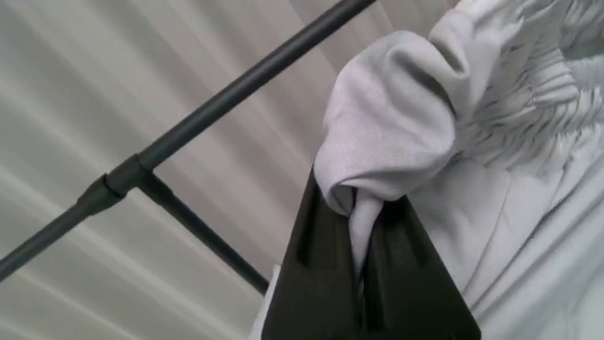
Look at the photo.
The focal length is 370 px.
Quick check: how far is the surface at [0, 54] from the surface at [371, 30]?
a: 917 millimeters
b: 609 millimeters
Answer: a
Estimate how far from the lens the surface at [0, 54] is.
a: 228 millimeters
b: 439 millimeters
c: 843 millimeters
Answer: c
Distance of the surface at [363, 32] from the lens?
a: 1045 millimeters
b: 1758 millimeters
c: 2958 millimeters
Answer: a
between the surface at [222, 325] and the surface at [140, 242] which is further from camera
a: the surface at [222, 325]
b: the surface at [140, 242]
Answer: a
Find how much deeper the surface at [53, 284] is than the surface at [33, 137] in this image.
a: 183 millimeters
b: 867 millimeters
c: 398 millimeters
d: 84 millimeters
Answer: a
